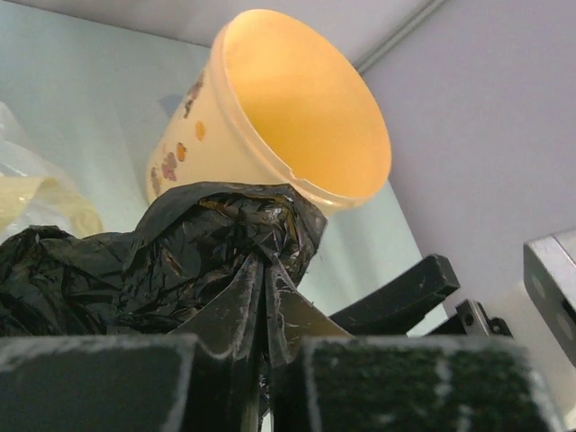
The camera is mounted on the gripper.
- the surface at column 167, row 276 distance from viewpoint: 149 millimetres
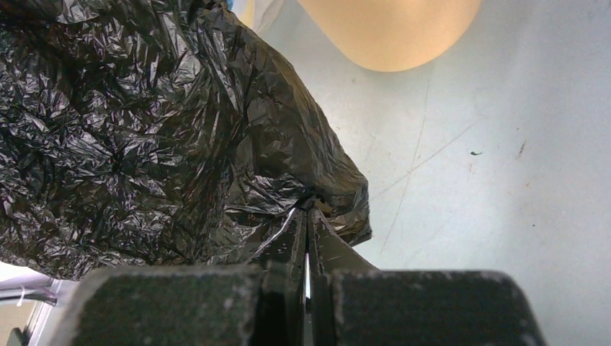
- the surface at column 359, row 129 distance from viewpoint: 446 millimetres
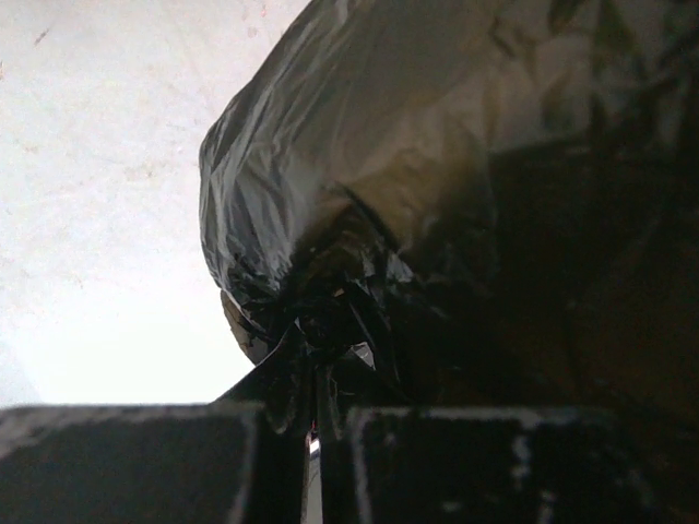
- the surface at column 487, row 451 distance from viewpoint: 32 millimetres
